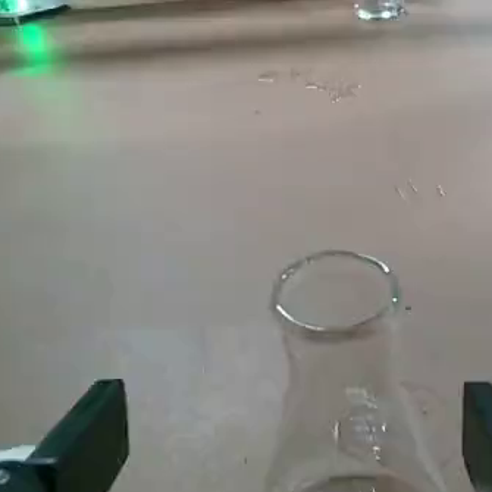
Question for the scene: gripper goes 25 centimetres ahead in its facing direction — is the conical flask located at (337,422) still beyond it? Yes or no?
no

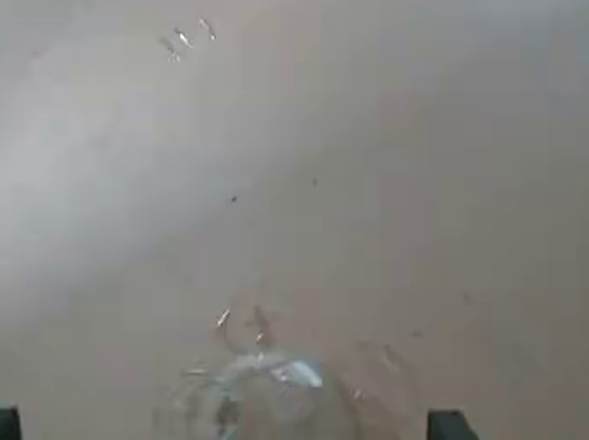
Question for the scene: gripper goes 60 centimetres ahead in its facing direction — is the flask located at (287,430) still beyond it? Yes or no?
no

